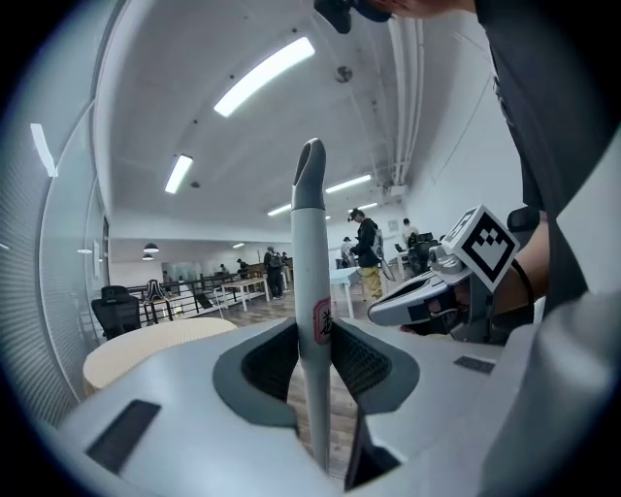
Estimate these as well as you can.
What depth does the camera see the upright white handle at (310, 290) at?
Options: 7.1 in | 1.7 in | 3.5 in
3.5 in
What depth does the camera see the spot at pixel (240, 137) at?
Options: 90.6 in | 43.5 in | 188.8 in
90.6 in
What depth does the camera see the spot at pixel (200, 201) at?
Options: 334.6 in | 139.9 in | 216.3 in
139.9 in
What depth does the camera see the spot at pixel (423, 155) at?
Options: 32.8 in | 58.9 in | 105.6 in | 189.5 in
105.6 in
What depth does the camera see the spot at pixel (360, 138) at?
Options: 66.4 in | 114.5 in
114.5 in
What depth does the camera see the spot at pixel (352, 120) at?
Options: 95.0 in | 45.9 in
95.0 in
